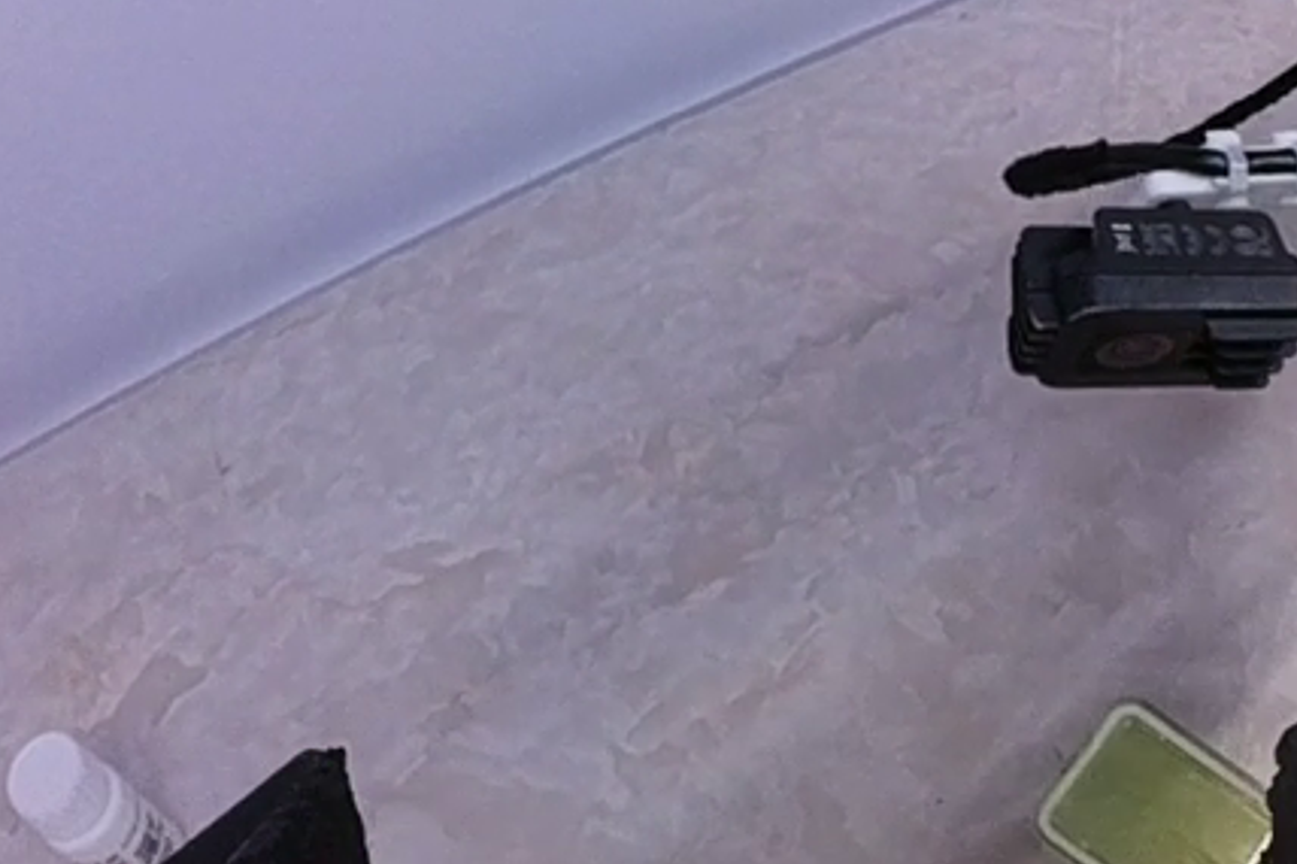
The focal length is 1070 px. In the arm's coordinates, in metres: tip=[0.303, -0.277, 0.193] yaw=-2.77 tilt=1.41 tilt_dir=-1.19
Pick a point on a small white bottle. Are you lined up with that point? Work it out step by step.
Small white bottle: pixel (62, 789)
Going straight down, the gripper lands: below the picture
Offset right in the picture ≈ -0.222 m
Offset up in the picture ≈ 0.058 m
Picture right, in the arm's axes = (cos(yaw), sin(yaw)) = (cos(-2.77), sin(-2.77)) = (-0.932, -0.363)
Picture up, in the arm's axes = (-sin(yaw), cos(yaw)) = (0.363, -0.932)
Move = offset right * picture right + offset up * picture up = -0.222 * (-0.932, -0.363) + 0.058 * (0.363, -0.932) = (0.228, 0.027) m
Goal = tip + move = (0.303, -0.277) + (0.228, 0.027) = (0.531, -0.250) m
Length of the move = sqrt(0.228^2 + 0.027^2) = 0.230 m
Lined up (within 0.02 m)? 0.230 >= 0.02, so no
